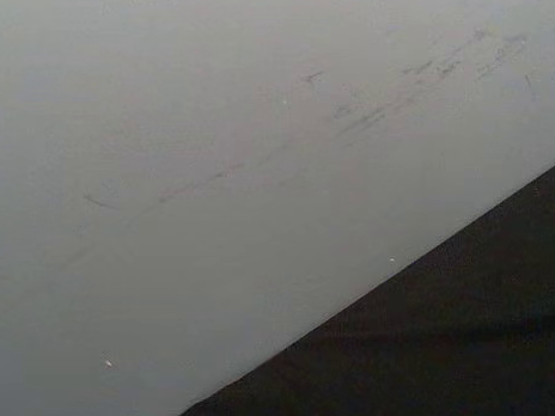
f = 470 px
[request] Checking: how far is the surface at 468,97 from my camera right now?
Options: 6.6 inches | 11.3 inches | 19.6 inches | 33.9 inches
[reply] 19.6 inches
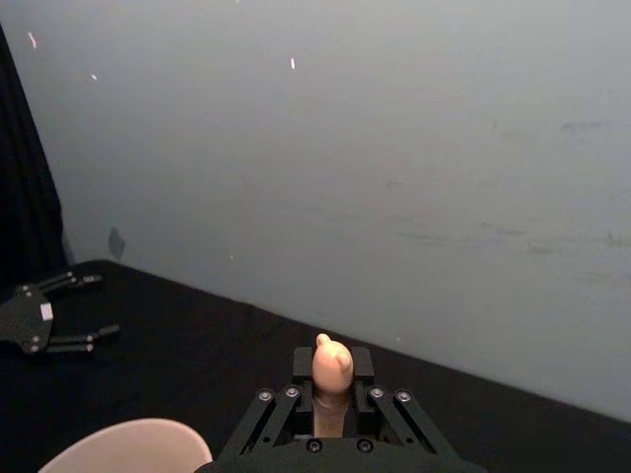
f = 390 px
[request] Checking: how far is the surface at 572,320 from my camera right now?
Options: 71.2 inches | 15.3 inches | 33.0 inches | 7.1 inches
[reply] 15.3 inches
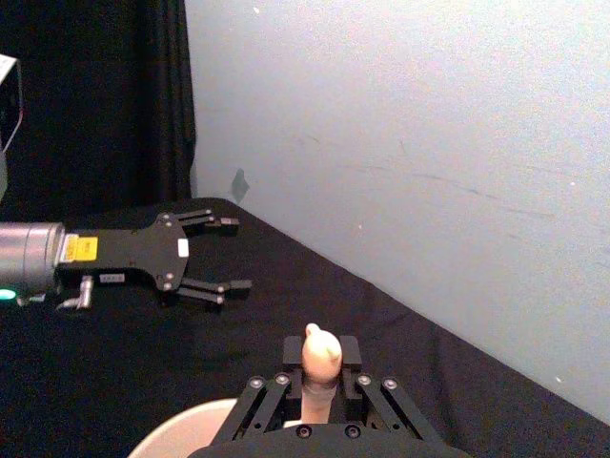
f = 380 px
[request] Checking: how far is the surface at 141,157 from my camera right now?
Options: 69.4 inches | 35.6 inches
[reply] 35.6 inches
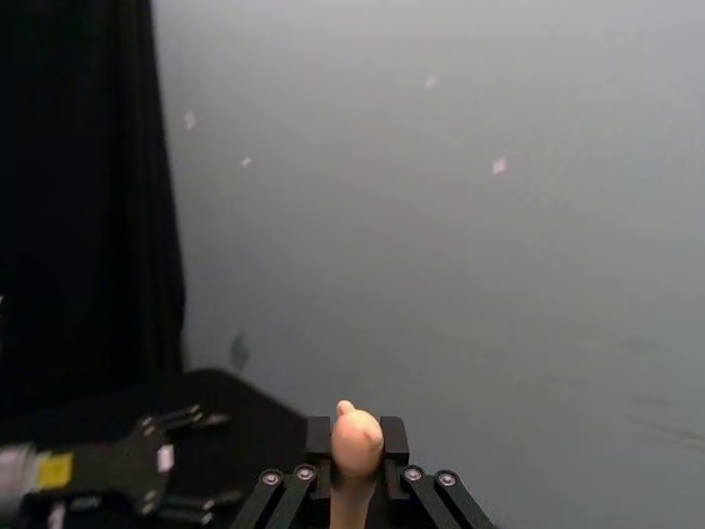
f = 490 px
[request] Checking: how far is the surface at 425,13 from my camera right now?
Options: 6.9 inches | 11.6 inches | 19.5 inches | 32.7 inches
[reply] 19.5 inches
